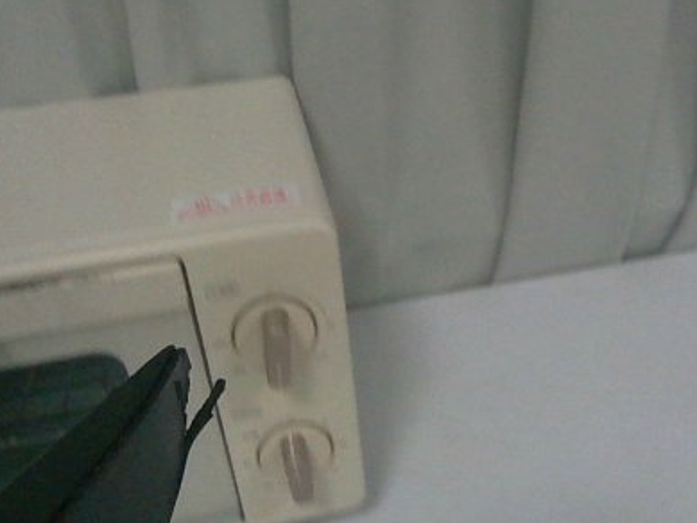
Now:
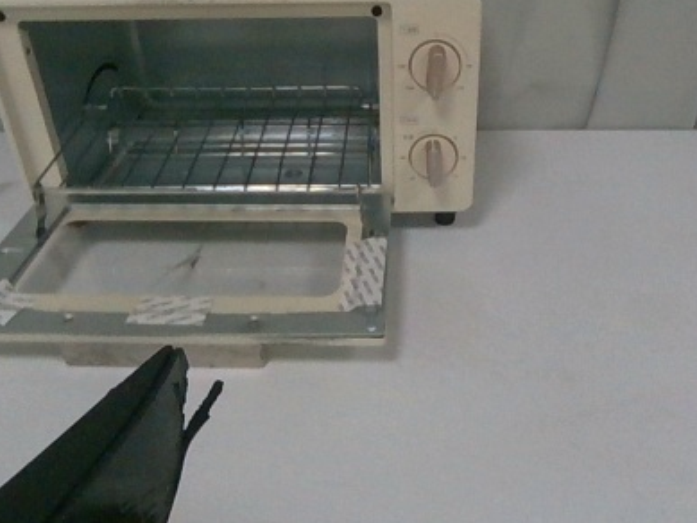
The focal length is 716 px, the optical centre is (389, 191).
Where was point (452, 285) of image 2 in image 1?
hidden
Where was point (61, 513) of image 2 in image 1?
on the gripper
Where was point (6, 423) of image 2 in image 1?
out of view
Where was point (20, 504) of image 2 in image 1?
on the gripper
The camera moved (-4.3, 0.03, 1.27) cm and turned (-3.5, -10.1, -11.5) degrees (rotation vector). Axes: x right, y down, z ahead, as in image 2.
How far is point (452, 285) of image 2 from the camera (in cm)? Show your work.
Same point in image 1: hidden, so can't triangulate
Estimated depth ≈ 53.3 cm
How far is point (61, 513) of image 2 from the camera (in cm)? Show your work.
Same point in image 1: it moves with the camera, so can't triangulate
Estimated depth ≈ 6.9 cm
